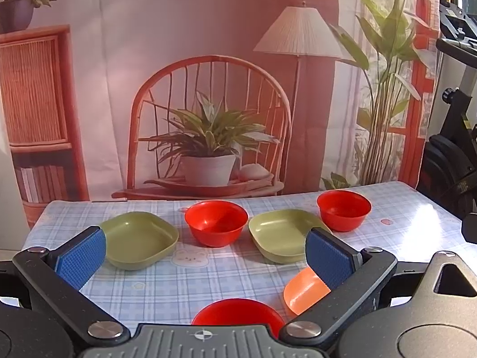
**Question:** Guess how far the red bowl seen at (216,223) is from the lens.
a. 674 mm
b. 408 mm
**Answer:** a

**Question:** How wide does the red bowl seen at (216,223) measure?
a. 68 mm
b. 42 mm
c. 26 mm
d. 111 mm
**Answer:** d

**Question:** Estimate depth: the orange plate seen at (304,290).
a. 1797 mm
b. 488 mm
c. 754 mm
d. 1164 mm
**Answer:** b

